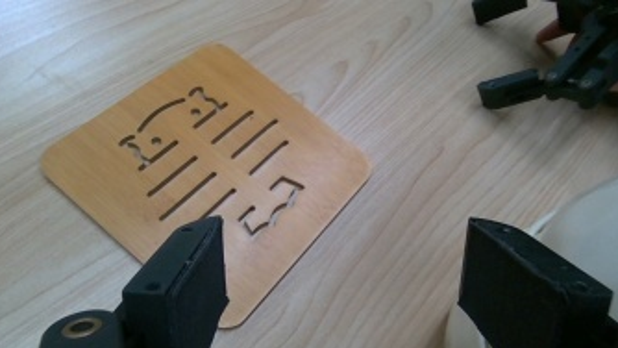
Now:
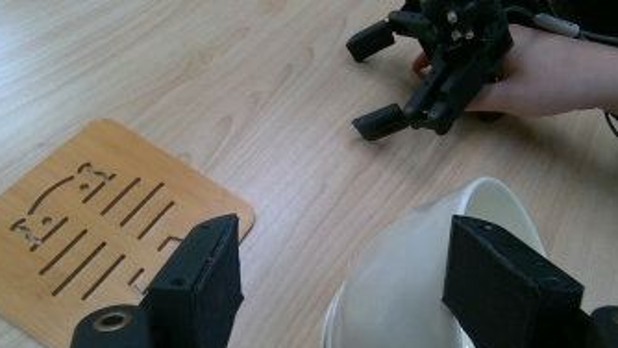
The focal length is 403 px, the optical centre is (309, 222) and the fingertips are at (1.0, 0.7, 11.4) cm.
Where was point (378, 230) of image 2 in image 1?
[496, 205]
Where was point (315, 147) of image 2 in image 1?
[433, 107]
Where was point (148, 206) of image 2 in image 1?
[261, 141]
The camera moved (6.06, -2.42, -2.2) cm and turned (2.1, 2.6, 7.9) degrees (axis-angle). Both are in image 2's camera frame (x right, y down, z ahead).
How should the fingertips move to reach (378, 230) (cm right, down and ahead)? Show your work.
Match in image 1: (496, 205)
Lens distortion: small
Corrected for the turn = (496, 205) rotated by (-2.1, -2.6, -7.9) degrees = (471, 196)
Parallax in x = 471 - 378 = 93 px
Pixels from centre = 471 - 309 = 162 px
Depth = (focal length · move right - pixels from centre · move ahead) / parallax = (403 · 6.06 - 162 · (-2.2)) / 93 = (2442.18 - (-356.4)) / 93 = 2798.58 / 93 = 30.1 cm
Right of the camera = (x - centre x) · depth / focal length = (378 - 309) · 30.1 / 403 = 5.2 cm
Down from the camera = (y - centre y) · depth / focal length = (230 - 222) · 30.1 / 403 = 0.6 cm
Offset = (right, down, depth) - fingertips = (5.2, 0.6, 30.1) - (1.0, 0.7, 11.4) = (4.2, -0.1, 18.7) cm
Is that point where the fingertips would close? no
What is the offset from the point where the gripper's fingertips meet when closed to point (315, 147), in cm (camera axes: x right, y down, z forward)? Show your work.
Match in image 1: (433, 107)
Lens distortion: small
Corrected for the turn = (433, 107) rotated by (-2.1, -2.6, -7.9) degrees = (397, 110)
Parallax in x = 397 - 315 = 82 px
Pixels from centre = 397 - 309 = 88 px
Depth = (focal length · move right - pixels from centre · move ahead) / parallax = (403 · 6.06 - 88 · (-2.2)) / 82 = (2442.18 - (-193.6)) / 82 = 2635.78 / 82 = 32.1 cm
Right of the camera = (x - centre x) · depth / focal length = (315 - 309) · 32.1 / 403 = 0.5 cm
Down from the camera = (y - centre y) · depth / focal length = (147 - 222) · 32.1 / 403 = -6.0 cm
Offset = (right, down, depth) - fingertips = (0.5, -6.0, 32.1) - (1.0, 0.7, 11.4) = (-0.5, -6.7, 20.7) cm
Is that point where the fingertips would close? no
